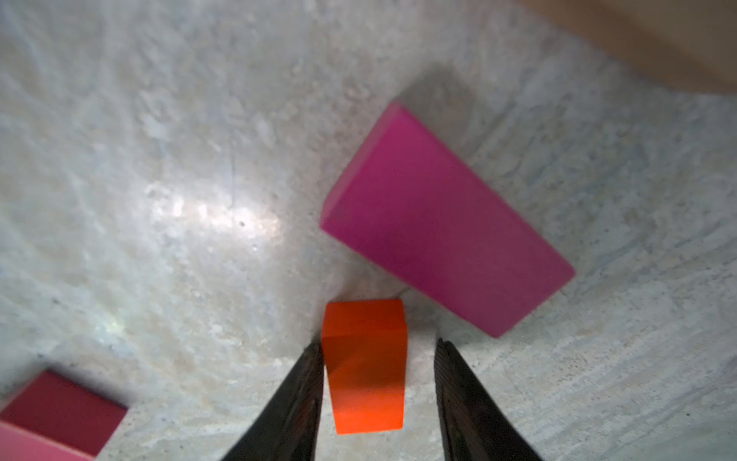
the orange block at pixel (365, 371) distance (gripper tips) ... 15 mm
